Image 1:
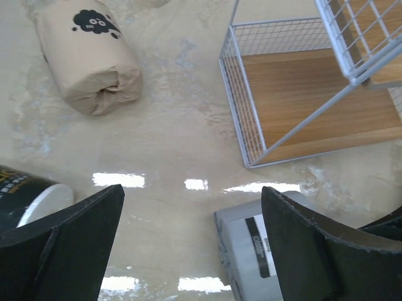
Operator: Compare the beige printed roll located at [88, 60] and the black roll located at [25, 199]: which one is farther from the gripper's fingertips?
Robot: the beige printed roll
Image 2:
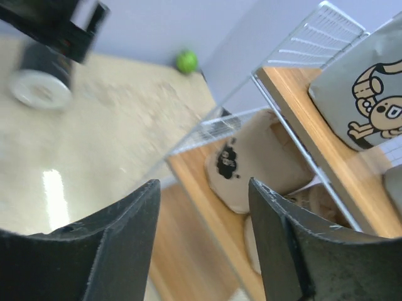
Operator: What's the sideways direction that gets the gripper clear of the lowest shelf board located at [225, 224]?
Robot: left
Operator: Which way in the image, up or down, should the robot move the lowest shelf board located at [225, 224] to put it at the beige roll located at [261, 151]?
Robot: up
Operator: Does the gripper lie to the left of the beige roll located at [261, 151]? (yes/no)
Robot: yes
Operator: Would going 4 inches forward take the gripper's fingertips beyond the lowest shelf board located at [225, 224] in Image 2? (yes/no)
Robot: yes
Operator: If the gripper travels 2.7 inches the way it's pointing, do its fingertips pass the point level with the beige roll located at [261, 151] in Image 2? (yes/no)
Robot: no
